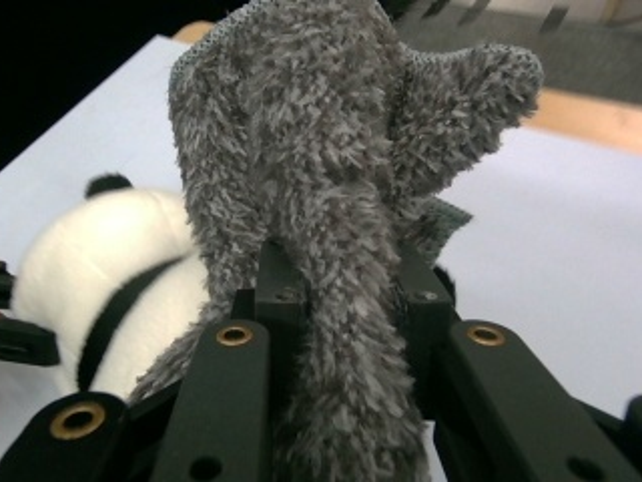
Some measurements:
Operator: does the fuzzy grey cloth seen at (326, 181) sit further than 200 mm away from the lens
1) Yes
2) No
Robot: 2
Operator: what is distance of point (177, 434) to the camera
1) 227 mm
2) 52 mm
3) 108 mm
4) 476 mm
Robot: 2
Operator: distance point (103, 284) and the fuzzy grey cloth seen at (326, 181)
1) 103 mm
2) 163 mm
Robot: 2
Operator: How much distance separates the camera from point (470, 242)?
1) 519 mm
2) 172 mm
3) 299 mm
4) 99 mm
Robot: 3
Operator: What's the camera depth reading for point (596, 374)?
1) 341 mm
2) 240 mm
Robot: 2
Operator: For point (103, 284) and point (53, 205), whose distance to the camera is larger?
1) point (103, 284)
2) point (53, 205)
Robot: 2
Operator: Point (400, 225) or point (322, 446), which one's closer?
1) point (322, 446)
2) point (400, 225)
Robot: 1
